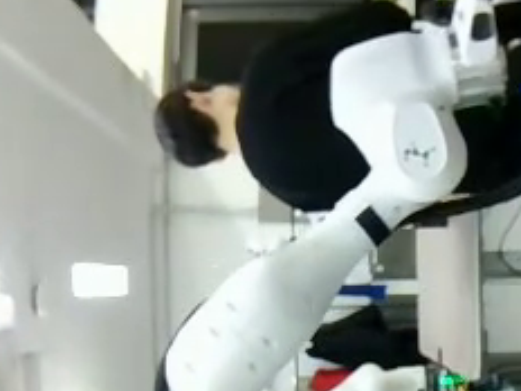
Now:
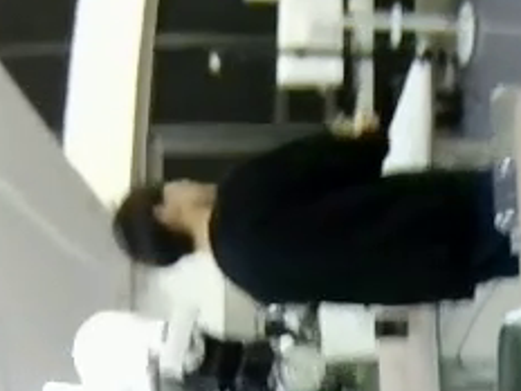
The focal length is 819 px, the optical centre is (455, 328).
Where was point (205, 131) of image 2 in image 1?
[241, 2]
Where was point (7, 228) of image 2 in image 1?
[33, 107]
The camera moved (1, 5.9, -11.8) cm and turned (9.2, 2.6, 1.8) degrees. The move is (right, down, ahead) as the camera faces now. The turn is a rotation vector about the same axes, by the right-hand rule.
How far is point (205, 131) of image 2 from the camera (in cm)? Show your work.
In image 1: (241, 2)
Lens distortion: too large to triangulate
Depth by eye ≈ 524.6 cm
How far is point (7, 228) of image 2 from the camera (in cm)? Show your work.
In image 1: (33, 107)
Lens distortion: too large to triangulate
Depth by eye ≈ 339.2 cm
